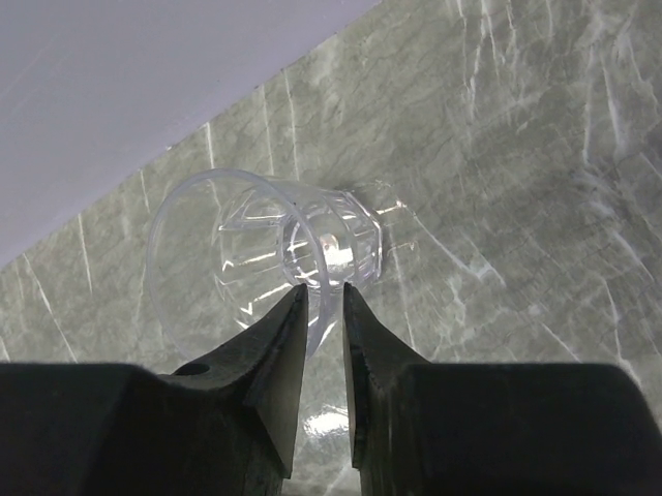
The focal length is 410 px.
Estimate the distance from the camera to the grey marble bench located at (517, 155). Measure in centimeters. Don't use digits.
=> Eighteen centimetres
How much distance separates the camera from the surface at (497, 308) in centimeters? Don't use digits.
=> Twenty centimetres
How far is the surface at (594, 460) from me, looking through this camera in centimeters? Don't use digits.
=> Three centimetres
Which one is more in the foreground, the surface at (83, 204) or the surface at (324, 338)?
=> The surface at (324, 338)
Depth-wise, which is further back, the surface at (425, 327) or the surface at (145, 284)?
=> The surface at (145, 284)
